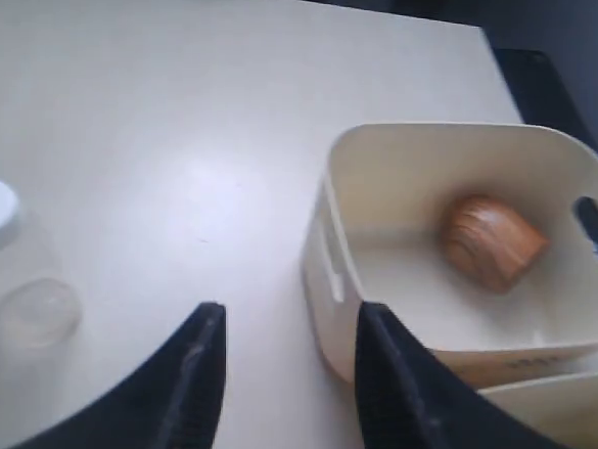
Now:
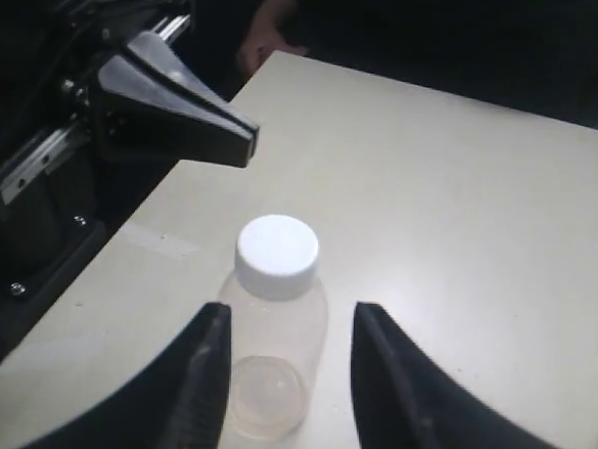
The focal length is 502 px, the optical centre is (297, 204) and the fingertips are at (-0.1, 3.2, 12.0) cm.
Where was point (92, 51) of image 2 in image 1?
out of view
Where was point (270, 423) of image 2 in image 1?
[53, 329]
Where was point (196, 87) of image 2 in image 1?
out of view
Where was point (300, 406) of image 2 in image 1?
[74, 307]
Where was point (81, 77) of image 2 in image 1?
out of view
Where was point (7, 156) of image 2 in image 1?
out of view
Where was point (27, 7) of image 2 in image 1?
out of view
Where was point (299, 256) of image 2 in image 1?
[2, 210]
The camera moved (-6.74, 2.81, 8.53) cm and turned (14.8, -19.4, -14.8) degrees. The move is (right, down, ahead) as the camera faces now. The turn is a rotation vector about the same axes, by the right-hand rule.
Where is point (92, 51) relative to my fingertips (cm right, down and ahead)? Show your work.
Same point in image 1: out of view, so can't triangulate
Depth by eye ≈ 23.3 cm
Right of the camera ≈ -9.4 cm
Down from the camera ≈ -7.0 cm
From the fingertips = (right, down, depth) - fingertips = (-9.4, -7.0, 23.3) - (-0.1, 3.2, 12.0) = (-9.3, -10.2, 11.3) cm
If I closed now, would that point be between the fingertips? no
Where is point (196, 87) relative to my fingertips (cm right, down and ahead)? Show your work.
Same point in image 1: out of view, so can't triangulate
Depth by eye ≈ 23.7 cm
Right of the camera = (x - centre x) · depth / focal length = (196 - 297) · 23.7 / 502 = -4.8 cm
Down from the camera = (y - centre y) · depth / focal length = (87 - 204) · 23.7 / 502 = -5.5 cm
From the fingertips = (right, down, depth) - fingertips = (-4.8, -5.5, 23.7) - (-0.1, 3.2, 12.0) = (-4.7, -8.7, 11.7) cm
If I closed now, would that point be between the fingertips? no
